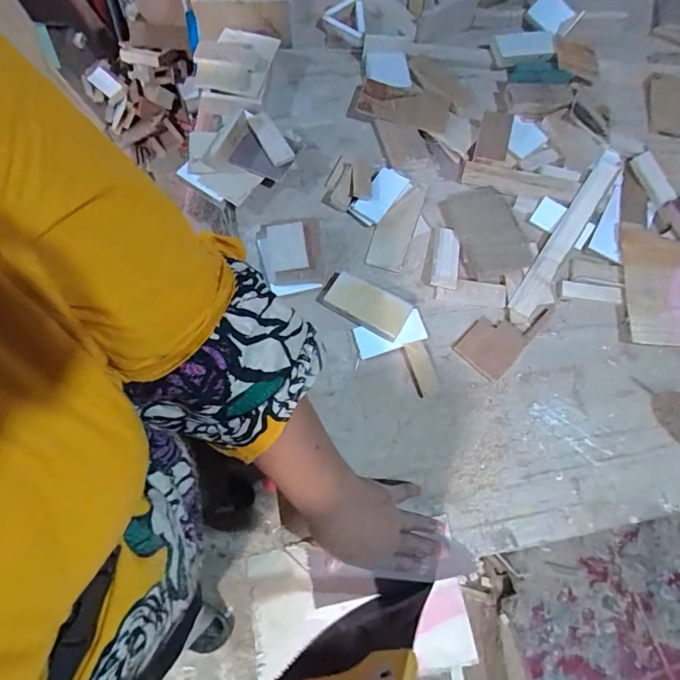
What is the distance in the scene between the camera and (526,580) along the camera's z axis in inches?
38.71

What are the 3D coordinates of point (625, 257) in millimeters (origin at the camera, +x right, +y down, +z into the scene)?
(385, -111, 593)

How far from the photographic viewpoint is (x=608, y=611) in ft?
3.176

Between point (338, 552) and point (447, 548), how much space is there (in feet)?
0.443

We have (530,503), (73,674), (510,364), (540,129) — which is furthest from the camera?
(540,129)

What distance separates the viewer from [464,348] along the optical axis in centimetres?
55.4

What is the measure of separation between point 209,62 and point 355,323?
433 mm

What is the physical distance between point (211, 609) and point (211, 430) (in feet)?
3.151

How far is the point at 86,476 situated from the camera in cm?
19.4

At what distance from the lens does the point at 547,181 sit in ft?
2.035

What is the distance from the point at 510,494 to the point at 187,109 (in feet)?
4.686

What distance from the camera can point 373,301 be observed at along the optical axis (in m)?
0.556

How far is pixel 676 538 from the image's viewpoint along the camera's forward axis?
1.022 metres

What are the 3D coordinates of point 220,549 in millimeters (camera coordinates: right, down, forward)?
(-302, 533, 1118)

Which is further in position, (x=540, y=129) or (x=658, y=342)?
(x=540, y=129)

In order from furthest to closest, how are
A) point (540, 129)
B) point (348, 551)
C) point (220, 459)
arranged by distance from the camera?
point (220, 459) > point (540, 129) > point (348, 551)

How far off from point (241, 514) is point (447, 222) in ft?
2.945

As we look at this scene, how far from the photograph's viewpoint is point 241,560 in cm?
108.2

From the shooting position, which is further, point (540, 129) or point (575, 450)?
point (540, 129)

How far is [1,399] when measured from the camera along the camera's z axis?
154mm

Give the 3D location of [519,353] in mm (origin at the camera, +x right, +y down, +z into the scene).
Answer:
(224, 17, 551)

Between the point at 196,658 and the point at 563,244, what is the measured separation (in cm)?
113.6

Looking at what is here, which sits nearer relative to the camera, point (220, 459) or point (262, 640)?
point (262, 640)
